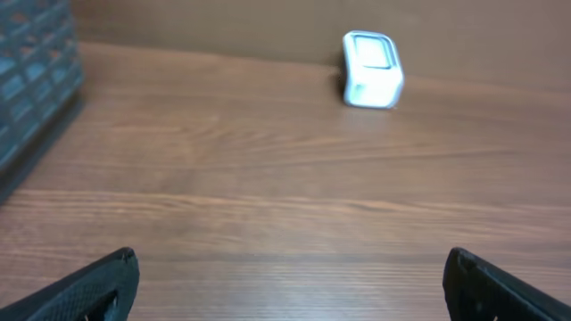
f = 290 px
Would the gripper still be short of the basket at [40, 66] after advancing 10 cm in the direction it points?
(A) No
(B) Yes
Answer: B
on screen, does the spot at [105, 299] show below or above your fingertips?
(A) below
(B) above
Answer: A
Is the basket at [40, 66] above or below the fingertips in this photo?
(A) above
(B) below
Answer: A
